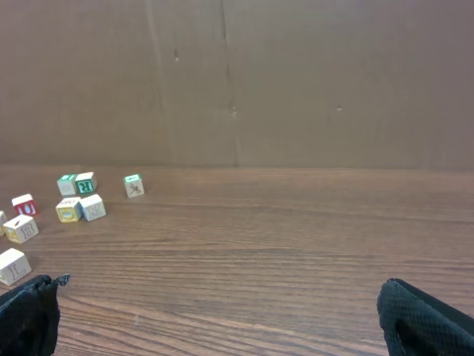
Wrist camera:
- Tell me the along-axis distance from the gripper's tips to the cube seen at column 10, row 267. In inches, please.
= 9.2
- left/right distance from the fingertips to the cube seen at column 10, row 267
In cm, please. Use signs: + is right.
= -26.6
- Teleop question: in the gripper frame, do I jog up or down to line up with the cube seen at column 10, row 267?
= down
